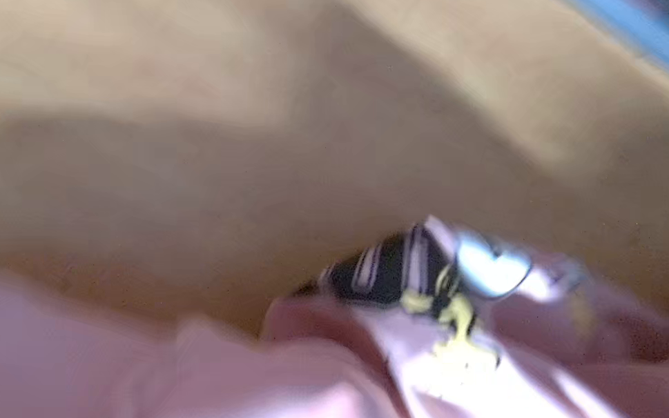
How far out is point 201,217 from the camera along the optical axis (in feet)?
0.767

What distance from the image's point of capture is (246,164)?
0.242 m

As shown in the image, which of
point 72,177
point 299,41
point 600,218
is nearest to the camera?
point 72,177

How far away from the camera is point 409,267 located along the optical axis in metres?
0.155

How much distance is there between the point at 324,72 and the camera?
0.258m

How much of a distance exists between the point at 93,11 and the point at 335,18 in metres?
0.124

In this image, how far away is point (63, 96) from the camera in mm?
214

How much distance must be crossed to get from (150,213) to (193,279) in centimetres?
3.9

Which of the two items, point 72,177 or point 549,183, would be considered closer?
point 72,177

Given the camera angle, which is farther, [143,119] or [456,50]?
[456,50]

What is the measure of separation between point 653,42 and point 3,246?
0.378m

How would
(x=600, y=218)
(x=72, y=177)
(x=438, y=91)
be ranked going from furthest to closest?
1. (x=600, y=218)
2. (x=438, y=91)
3. (x=72, y=177)

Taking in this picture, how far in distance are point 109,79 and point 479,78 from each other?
0.653 feet

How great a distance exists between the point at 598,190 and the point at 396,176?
12.2 cm

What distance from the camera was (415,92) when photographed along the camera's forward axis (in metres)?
0.274

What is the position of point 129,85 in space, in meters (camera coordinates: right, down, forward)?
(-0.104, -0.058, 0.225)

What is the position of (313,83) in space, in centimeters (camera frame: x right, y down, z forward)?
(-1.3, -6.1, 25.5)

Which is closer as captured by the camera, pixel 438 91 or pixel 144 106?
pixel 144 106

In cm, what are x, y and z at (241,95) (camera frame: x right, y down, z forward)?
(-5.0, -5.4, 24.3)

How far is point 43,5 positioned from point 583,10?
29.4cm

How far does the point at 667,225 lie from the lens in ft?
1.051

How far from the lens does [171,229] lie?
0.228 meters

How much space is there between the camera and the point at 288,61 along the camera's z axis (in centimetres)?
25.2
